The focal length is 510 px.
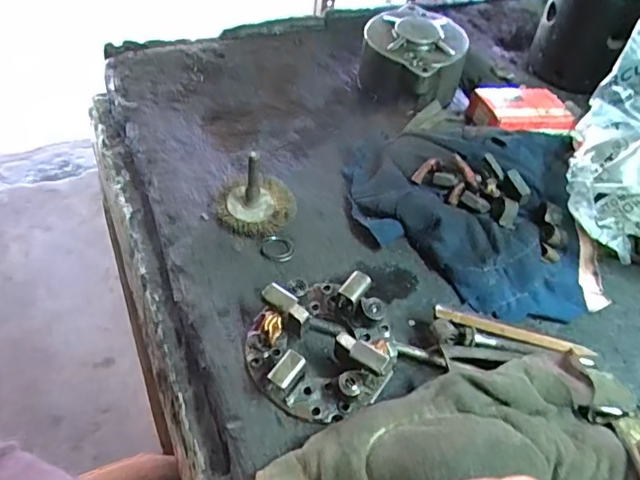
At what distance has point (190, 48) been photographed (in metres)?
0.416

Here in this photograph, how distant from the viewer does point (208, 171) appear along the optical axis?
0.334 metres

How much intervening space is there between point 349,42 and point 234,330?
0.898ft

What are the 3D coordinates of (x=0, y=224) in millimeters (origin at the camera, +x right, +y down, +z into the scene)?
(-875, -44, 1407)

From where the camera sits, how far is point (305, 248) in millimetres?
300

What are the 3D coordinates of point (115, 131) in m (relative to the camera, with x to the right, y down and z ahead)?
(-0.150, -0.080, 0.376)

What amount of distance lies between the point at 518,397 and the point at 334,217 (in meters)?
0.156

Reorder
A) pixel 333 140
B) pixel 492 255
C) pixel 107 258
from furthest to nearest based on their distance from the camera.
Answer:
pixel 107 258 > pixel 333 140 > pixel 492 255

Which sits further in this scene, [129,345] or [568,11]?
[129,345]

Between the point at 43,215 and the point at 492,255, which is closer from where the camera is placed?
the point at 492,255

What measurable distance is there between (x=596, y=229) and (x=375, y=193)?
0.412 ft

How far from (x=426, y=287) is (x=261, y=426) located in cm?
12.1

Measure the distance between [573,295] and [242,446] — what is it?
19.4 centimetres

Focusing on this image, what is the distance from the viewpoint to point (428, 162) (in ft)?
1.042

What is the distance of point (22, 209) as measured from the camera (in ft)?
4.707

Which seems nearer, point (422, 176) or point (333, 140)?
point (422, 176)

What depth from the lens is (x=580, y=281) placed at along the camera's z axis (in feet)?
0.948

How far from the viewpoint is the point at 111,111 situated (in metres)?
0.379

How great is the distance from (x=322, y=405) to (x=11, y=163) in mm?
2000

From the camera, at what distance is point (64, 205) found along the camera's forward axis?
4.706 feet

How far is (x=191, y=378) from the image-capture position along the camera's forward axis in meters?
0.262

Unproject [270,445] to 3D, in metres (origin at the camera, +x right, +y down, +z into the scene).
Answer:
(-0.021, 0.087, 0.217)

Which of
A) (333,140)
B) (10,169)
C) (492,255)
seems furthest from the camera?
(10,169)
